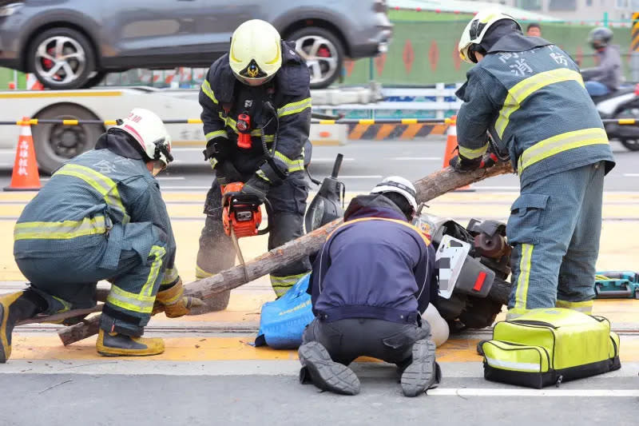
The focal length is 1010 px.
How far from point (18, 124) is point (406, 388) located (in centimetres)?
883

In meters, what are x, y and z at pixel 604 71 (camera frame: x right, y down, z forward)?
(3.99, -1.98, 14.18)

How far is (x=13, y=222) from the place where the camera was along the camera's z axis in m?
9.22

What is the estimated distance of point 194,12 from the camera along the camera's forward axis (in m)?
12.3

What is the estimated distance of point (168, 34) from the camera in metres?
12.4

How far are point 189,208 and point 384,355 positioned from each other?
567 centimetres

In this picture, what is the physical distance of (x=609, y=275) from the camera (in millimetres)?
6531

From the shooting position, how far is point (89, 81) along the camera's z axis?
13469 millimetres

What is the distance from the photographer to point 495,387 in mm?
4664

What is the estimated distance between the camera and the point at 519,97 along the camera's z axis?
5.09 m

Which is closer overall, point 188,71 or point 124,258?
point 124,258

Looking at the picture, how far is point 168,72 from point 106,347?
477 inches

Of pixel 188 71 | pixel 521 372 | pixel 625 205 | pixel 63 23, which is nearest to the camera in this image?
pixel 521 372

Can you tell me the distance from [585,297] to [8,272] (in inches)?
162

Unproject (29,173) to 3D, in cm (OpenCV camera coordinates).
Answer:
(-327, -44, 1143)

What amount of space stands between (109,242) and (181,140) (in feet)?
25.3

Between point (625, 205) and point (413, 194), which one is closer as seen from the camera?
point (413, 194)

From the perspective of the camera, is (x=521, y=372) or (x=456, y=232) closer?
(x=521, y=372)

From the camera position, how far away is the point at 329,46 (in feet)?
40.9

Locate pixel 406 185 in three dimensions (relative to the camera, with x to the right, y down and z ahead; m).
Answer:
(0.44, -0.14, 5.18)

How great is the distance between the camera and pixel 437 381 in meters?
4.66

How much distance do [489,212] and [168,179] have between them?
451 cm

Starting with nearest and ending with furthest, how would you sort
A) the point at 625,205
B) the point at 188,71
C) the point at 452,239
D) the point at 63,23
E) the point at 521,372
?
the point at 521,372 < the point at 452,239 < the point at 625,205 < the point at 63,23 < the point at 188,71
